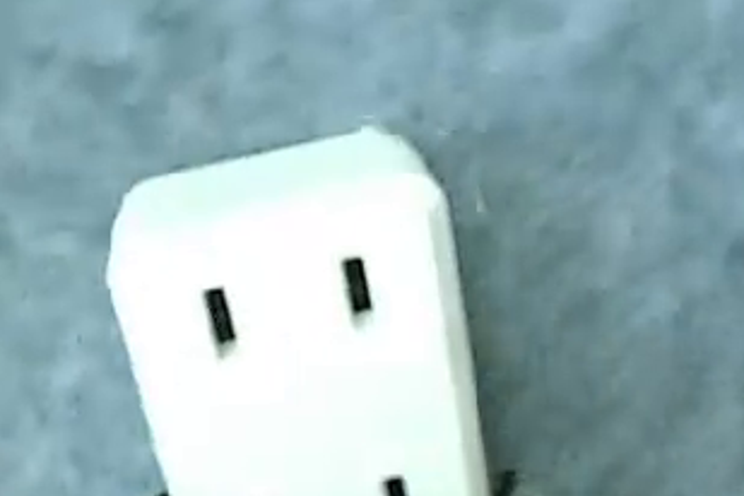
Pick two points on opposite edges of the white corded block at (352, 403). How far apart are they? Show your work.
True size: about 3.1 cm
Opposite edges: (156, 448), (473, 376)
Apparent size = sqrt((473 - 156)^2 + (448 - 376)^2) = 325 px
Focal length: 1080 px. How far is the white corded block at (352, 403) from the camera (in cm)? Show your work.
Depth = focal length * true size / apparent size = 1080 * 3.1 / 325 = 10.3 cm
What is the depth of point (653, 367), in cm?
12.1
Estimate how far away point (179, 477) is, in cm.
10.5
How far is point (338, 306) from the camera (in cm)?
9.6
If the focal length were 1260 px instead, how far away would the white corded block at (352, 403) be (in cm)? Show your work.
Depth = focal length * true size / apparent size = 1260 * 3.1 / 325 = 12.0 cm
